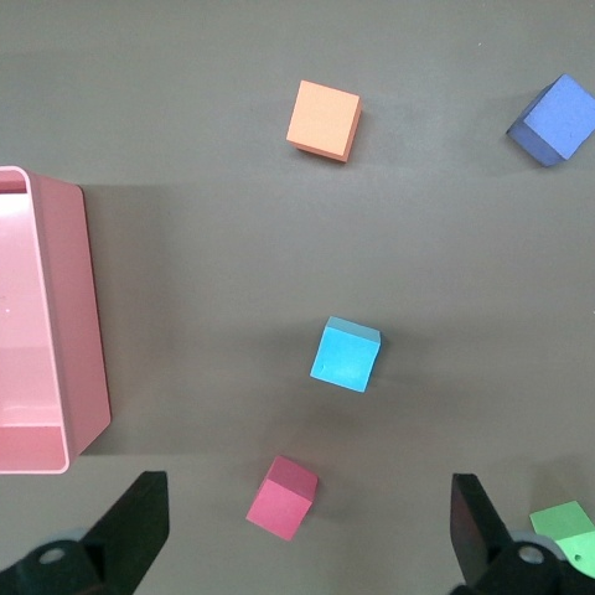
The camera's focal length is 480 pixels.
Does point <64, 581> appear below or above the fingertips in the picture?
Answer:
In the picture, point <64, 581> is below the fingertips.
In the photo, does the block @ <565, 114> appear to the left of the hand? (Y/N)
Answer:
N.
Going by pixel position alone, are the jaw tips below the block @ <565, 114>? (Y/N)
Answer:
Y.
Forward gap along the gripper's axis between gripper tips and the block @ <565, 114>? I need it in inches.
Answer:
12.6 inches more.
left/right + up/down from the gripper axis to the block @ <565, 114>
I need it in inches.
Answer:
It's 8.9 inches right and 8.6 inches up.
